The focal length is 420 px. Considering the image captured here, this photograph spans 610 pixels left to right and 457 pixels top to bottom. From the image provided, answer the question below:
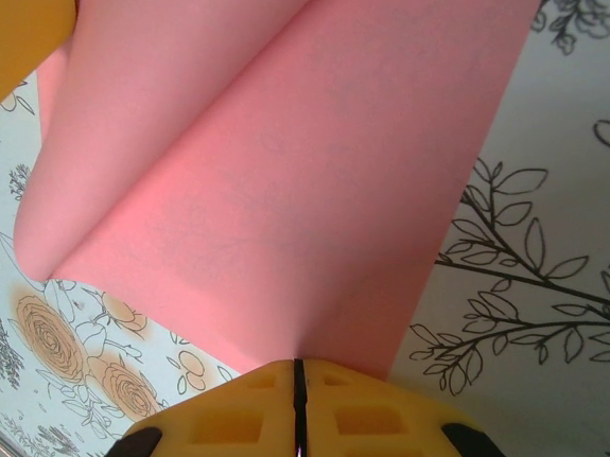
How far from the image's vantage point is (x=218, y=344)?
10.4 cm

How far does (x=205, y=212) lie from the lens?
87 millimetres

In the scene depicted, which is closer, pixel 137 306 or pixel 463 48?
pixel 463 48

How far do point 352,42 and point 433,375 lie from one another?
0.197 feet

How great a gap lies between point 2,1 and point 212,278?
63 mm

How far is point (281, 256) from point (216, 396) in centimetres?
2.8

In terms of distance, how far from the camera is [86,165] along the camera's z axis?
8.5cm

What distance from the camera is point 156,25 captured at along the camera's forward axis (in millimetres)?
65

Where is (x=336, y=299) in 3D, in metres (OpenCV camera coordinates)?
(0.006, 0.014, 0.081)

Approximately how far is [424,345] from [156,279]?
0.07 meters

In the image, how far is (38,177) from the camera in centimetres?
9.4

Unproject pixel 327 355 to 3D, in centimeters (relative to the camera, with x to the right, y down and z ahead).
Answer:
(0.5, 2.7, 8.8)

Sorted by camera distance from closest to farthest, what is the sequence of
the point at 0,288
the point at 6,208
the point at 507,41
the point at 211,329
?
the point at 507,41 < the point at 211,329 < the point at 6,208 < the point at 0,288

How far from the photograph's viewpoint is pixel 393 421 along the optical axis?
0.231 ft

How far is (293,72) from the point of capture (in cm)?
6.7

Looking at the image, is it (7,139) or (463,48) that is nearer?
(463,48)

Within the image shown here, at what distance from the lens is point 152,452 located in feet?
0.19

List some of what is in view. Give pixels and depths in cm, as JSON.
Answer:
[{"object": "desk", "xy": [546, 179], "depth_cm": 5.7}]
